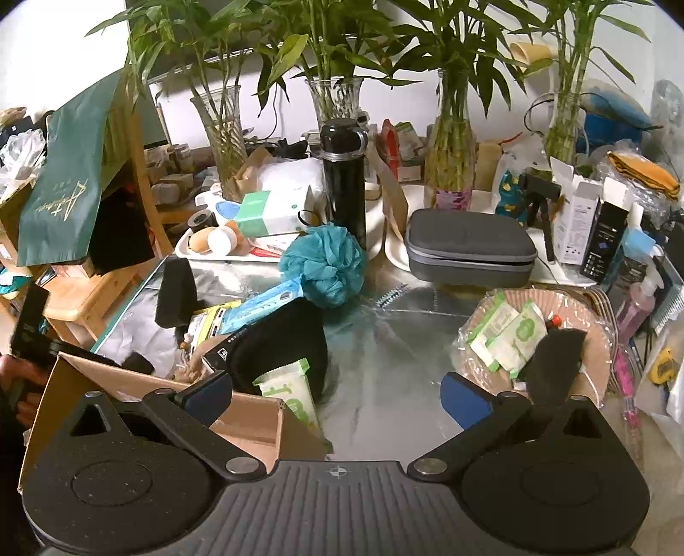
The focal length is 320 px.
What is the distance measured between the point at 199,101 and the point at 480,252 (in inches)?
23.64

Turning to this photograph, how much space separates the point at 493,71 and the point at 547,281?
1.252 feet

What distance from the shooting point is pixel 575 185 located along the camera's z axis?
39.3cm

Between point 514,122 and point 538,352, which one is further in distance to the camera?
point 514,122

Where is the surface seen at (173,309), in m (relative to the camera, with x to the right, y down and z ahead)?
(-0.242, 0.019, 0.427)

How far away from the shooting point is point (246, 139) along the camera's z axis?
1.009 m

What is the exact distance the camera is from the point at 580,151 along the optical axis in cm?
67.5

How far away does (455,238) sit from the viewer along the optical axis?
0.450m

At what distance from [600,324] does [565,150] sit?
0.362 metres

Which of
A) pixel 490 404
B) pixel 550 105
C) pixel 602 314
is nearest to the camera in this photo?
pixel 490 404

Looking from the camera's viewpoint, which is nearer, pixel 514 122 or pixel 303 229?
pixel 303 229

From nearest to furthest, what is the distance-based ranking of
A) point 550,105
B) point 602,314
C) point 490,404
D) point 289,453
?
point 490,404, point 289,453, point 602,314, point 550,105

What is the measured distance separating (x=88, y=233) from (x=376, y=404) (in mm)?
717

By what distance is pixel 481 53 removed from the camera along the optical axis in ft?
1.207

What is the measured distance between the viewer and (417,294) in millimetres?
488

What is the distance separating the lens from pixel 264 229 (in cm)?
55.0

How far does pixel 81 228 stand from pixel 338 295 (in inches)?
25.73

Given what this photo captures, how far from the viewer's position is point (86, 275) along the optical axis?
2.086 feet

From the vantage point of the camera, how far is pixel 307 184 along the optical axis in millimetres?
569

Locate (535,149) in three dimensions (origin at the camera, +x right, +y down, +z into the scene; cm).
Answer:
(39.6, -29.7, 50.5)

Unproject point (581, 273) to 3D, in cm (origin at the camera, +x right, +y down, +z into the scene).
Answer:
(44.1, -4.3, 45.8)

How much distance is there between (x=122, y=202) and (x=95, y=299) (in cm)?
28.4
